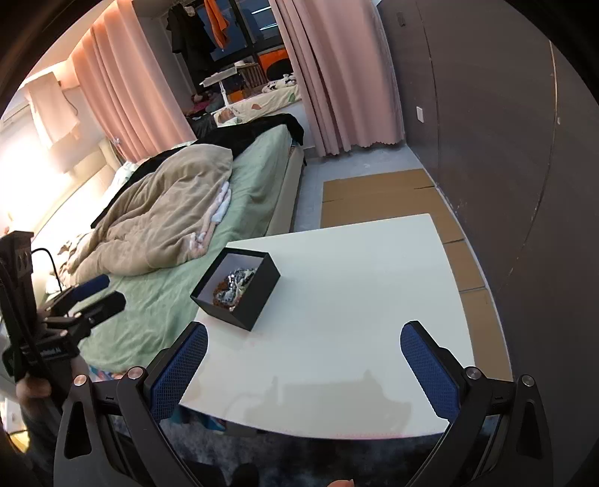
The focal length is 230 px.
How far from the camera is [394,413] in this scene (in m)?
0.202

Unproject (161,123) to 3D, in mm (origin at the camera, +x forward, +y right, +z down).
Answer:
(1527, -1270, -1204)

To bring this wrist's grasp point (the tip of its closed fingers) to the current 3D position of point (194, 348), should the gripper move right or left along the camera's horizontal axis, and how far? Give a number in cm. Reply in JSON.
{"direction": "left", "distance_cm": 4.9}

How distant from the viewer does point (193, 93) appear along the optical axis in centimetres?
200.1

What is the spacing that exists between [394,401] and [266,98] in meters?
1.915

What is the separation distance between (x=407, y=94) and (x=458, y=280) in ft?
4.089

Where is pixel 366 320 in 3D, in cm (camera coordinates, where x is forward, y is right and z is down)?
(30.0, 8.7, 8.6)

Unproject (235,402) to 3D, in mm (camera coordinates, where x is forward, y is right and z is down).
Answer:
(263, -93, 200)

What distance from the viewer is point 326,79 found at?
3.961 feet

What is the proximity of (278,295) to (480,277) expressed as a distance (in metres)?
0.791

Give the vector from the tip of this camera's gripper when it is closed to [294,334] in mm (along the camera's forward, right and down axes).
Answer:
(190, -13, 74)

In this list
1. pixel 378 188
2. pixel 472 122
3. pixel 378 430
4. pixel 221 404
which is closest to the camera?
pixel 378 430

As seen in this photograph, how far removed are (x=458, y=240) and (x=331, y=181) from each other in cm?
89.9

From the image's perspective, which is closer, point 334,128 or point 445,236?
point 445,236

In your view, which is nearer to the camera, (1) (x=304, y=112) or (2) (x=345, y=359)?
(2) (x=345, y=359)

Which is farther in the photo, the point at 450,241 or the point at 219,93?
the point at 219,93

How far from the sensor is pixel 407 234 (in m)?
0.376

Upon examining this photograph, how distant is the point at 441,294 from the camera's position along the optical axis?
28.0cm

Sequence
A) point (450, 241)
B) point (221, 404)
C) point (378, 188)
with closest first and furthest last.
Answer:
point (221, 404), point (450, 241), point (378, 188)

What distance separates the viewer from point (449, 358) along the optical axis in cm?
6.9

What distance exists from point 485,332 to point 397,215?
27.36 inches

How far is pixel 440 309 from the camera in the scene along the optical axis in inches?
10.49

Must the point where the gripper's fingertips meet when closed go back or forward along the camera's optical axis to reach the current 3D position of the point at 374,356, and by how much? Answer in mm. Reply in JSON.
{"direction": "forward", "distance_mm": 132}

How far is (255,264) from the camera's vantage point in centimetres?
40.4

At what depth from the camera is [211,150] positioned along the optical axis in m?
0.781

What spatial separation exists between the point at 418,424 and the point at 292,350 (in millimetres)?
196

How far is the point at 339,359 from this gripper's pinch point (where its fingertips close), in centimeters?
17.9
